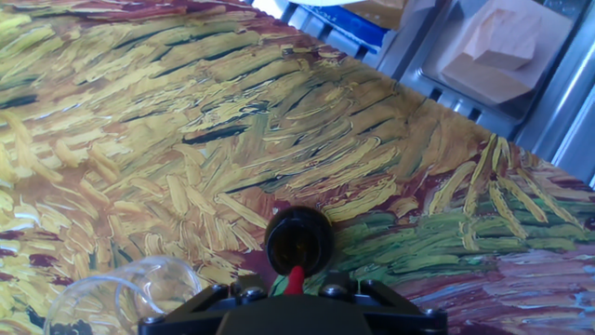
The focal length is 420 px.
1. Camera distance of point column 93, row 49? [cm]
40.9
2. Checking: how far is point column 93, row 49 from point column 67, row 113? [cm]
6.6
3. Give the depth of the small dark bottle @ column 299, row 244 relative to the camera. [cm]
29.6
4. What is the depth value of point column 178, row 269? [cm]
39.0
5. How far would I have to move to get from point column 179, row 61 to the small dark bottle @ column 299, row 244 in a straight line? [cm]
22.1
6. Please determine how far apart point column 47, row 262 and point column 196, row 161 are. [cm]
17.2
